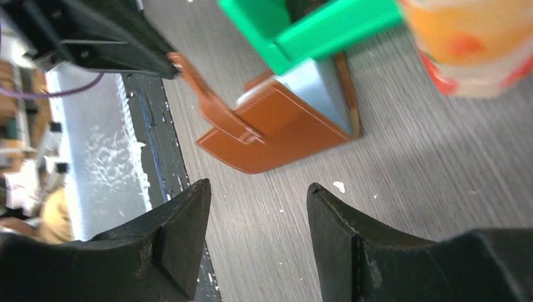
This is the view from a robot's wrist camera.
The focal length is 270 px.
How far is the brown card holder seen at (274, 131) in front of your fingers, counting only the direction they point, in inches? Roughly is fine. 2
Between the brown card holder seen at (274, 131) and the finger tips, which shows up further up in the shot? the brown card holder seen at (274, 131)
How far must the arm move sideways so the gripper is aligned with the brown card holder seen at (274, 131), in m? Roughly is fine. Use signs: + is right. +0.01
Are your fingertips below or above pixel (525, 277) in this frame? above
